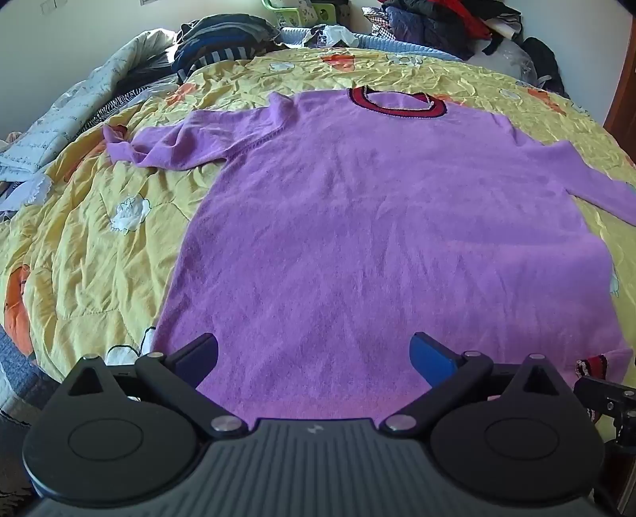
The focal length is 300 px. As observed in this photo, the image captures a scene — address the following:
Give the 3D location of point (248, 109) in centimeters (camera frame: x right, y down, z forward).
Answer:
(-11.3, -26.8, 45.6)

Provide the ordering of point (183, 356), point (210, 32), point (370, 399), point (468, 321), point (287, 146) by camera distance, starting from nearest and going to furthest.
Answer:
point (183, 356) → point (370, 399) → point (468, 321) → point (287, 146) → point (210, 32)

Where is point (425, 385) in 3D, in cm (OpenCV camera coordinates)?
(8.1, 8.7, 19.2)

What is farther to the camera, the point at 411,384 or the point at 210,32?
the point at 210,32

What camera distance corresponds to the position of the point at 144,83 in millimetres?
726

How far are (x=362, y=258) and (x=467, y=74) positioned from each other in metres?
0.69

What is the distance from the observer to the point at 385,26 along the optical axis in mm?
1232

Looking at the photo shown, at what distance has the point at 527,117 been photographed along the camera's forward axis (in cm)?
45.0

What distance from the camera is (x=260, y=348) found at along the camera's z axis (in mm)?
215

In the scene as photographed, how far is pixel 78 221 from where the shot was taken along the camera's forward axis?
1.039 ft

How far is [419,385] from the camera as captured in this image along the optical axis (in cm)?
19.3

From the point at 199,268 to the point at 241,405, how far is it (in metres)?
0.13

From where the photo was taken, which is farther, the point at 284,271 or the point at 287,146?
the point at 287,146

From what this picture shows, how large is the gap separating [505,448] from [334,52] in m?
0.88

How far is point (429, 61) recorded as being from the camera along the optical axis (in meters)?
0.64

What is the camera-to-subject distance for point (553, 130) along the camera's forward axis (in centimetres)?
42.6

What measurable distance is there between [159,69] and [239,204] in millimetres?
834

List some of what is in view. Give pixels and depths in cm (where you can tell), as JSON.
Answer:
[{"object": "grey-white quilted blanket", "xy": [59, 119]}, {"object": "yellow quilt", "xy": [92, 247], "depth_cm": 28.8}, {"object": "purple knit sweater", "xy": [357, 222], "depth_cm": 28.0}]
